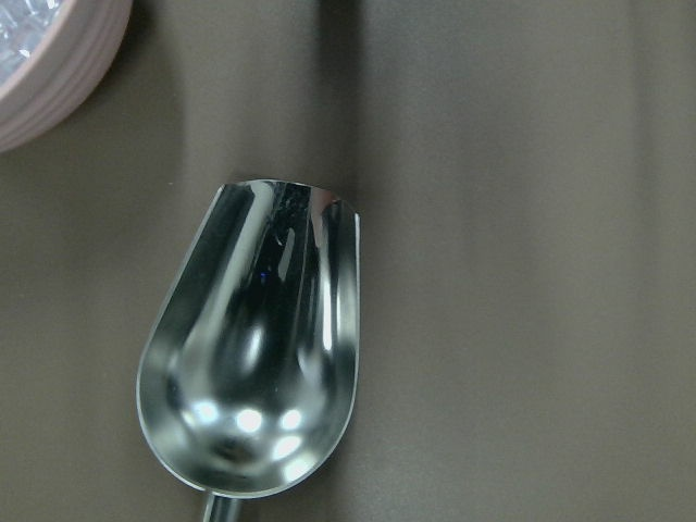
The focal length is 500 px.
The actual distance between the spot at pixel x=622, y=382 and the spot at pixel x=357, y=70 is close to 21.3 centimetres.
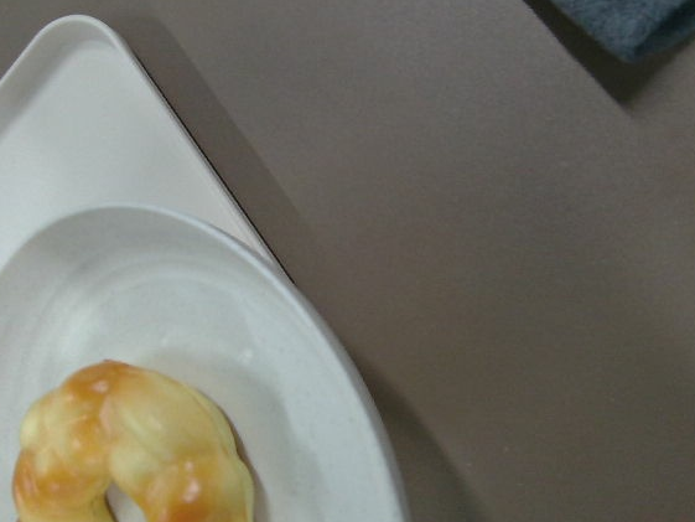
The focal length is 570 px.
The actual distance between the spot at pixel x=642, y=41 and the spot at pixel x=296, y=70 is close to 12.8 centimetres.
